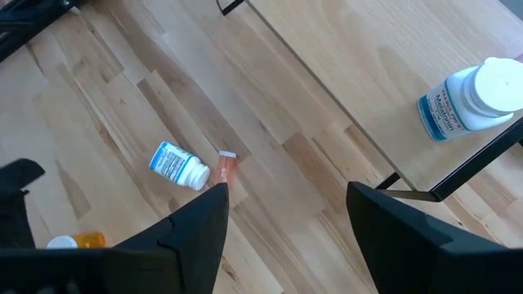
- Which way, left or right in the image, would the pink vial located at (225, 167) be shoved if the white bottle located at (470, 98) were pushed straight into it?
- Left
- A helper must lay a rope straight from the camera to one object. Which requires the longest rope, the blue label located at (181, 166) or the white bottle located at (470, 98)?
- The blue label
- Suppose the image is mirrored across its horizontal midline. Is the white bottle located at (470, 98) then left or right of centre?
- Right
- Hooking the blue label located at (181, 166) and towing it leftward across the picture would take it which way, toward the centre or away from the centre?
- Away from the centre
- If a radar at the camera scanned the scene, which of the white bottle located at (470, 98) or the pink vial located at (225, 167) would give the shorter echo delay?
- The white bottle
